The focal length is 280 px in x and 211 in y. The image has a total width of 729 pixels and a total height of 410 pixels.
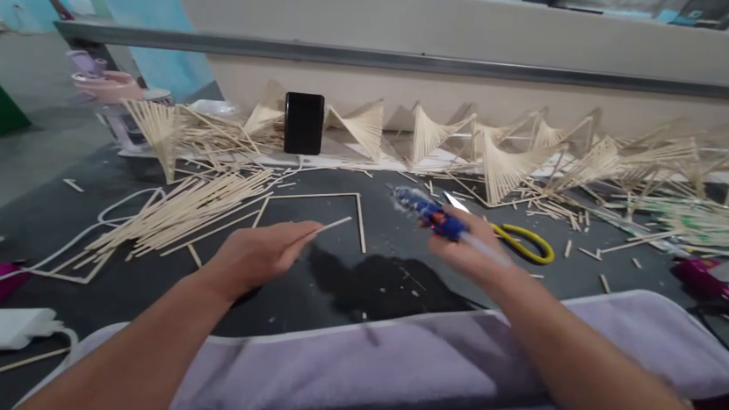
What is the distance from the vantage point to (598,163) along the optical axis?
55.5 cm

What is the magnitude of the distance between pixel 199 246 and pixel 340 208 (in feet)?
0.71

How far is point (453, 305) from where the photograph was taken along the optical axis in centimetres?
37.3

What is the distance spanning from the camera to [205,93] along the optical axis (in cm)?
95.2

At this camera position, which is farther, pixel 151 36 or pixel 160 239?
pixel 151 36

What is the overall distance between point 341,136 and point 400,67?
10.18 inches

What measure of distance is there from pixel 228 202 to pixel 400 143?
0.44m

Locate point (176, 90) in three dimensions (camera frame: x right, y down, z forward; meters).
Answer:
(-1.304, -1.063, 1.854)

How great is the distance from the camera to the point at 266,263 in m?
0.31

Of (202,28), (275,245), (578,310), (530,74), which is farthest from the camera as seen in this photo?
(530,74)

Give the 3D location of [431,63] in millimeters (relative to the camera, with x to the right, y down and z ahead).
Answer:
(144, -403, 538)

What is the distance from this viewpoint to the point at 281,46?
0.50m

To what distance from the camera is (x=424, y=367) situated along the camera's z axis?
12.14 inches

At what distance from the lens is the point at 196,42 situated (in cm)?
49.2

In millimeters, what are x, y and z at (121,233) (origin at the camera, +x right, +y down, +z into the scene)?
(-327, 46, 402)

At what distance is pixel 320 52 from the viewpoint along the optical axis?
512mm

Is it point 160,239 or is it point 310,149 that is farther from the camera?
point 310,149

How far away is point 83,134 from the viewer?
5.873 feet

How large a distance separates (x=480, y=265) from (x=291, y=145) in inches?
18.11

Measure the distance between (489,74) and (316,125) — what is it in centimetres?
42.0

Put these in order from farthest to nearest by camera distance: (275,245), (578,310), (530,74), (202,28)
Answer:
1. (530,74)
2. (202,28)
3. (578,310)
4. (275,245)

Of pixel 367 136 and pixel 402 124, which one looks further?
pixel 402 124

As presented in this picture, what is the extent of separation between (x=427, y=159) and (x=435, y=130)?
0.10m
